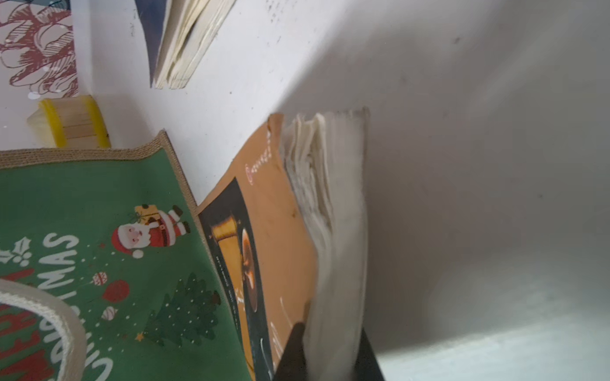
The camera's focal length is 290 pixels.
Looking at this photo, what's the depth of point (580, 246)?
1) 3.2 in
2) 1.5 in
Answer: 1
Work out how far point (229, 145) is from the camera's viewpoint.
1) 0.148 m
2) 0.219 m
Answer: 2
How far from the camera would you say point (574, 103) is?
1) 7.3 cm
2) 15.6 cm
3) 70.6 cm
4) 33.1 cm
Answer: 1
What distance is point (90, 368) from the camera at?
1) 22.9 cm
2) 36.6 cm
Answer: 1
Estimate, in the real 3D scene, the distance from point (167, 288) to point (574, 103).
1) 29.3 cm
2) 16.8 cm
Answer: 1
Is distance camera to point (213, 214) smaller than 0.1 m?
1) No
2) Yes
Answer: 1
